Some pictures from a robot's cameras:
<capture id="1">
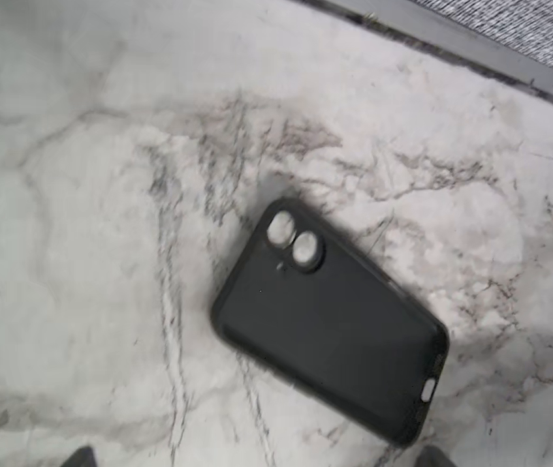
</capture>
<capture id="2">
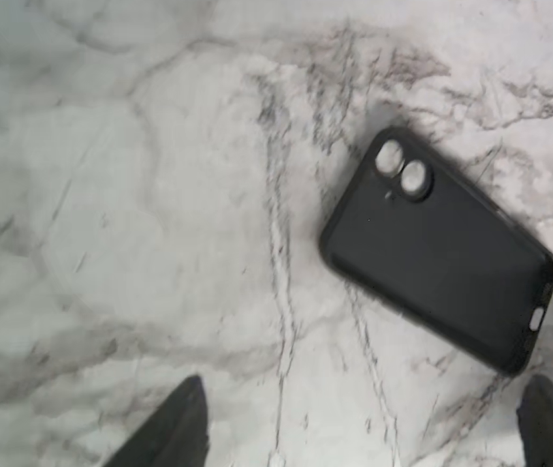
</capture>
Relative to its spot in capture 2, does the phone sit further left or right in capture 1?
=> left
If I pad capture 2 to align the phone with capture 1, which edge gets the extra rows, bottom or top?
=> top
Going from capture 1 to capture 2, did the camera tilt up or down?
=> down
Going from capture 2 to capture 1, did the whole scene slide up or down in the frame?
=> down
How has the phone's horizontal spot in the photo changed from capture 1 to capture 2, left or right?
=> right
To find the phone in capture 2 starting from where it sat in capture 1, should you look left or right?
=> right
